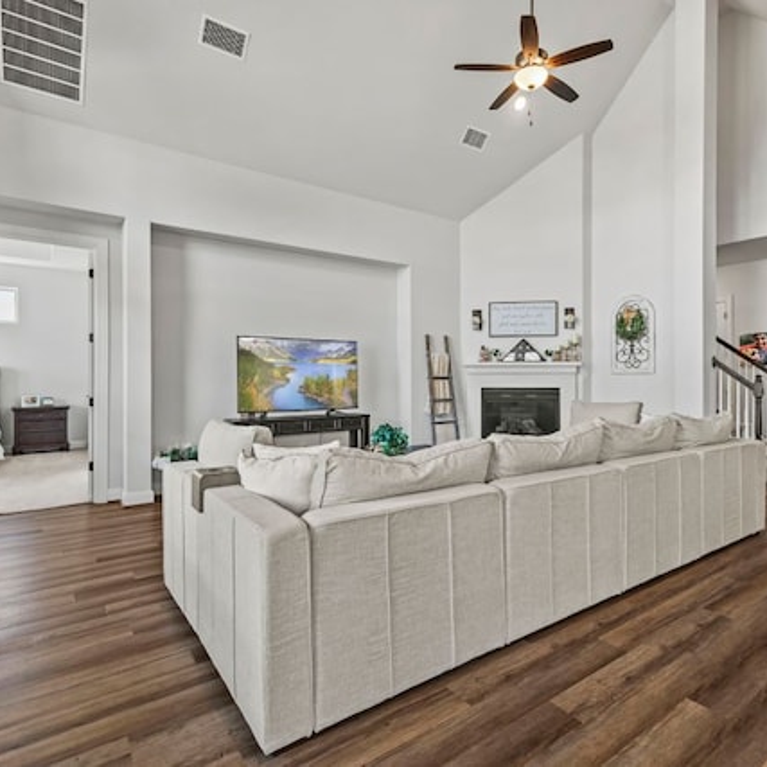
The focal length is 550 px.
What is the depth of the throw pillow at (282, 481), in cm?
198.0
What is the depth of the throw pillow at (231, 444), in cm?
277.5
